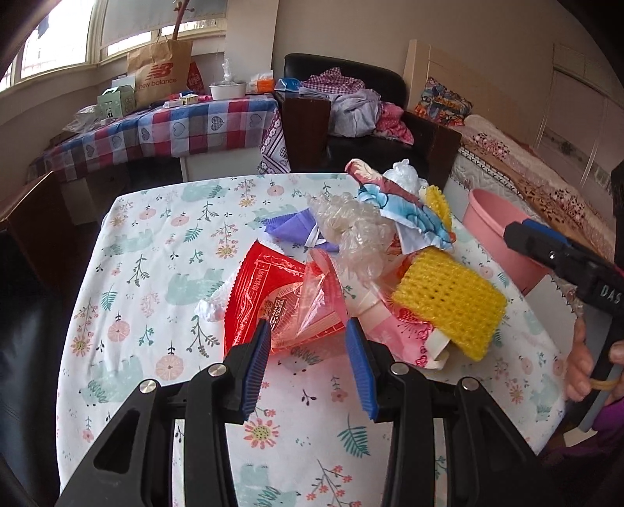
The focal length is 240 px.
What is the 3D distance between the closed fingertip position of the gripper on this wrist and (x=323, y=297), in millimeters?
20

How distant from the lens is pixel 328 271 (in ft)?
0.491

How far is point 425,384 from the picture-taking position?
6.6cm

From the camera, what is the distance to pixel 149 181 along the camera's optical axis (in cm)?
120.4

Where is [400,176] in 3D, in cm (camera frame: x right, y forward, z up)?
(12.6, 30.4, 12.4)

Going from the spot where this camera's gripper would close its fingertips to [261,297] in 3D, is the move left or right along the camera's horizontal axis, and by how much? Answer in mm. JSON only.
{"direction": "left", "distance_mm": 31}

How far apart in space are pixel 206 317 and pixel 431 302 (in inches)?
6.10

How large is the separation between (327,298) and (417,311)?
59mm

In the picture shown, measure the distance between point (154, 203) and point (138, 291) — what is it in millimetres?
151

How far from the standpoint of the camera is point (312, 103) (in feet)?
2.469

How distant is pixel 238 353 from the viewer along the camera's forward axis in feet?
0.290

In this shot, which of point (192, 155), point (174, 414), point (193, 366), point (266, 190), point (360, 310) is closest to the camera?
point (174, 414)

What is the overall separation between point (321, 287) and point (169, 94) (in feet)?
4.257

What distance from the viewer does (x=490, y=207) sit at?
0.399 m

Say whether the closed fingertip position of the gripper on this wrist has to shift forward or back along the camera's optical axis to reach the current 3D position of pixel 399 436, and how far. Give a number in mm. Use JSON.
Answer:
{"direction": "back", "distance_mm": 82}

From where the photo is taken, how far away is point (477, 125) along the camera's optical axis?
107.9cm

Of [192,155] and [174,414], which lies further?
[192,155]

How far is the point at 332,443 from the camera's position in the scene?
0.120 metres

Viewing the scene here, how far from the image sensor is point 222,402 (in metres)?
0.065

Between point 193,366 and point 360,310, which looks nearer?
point 193,366

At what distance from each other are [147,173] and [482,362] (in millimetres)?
1692

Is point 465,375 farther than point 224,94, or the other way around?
point 224,94

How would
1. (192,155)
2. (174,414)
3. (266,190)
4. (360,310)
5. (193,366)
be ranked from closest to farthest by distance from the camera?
(174,414), (193,366), (360,310), (266,190), (192,155)

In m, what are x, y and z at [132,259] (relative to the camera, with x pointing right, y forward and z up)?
(-0.191, 0.206, 0.006)

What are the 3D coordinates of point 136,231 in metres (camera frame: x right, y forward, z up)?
(-0.212, 0.235, 0.041)

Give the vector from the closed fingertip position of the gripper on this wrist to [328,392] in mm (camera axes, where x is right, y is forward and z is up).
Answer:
(13, 16, -51)

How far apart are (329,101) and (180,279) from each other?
86.7 centimetres
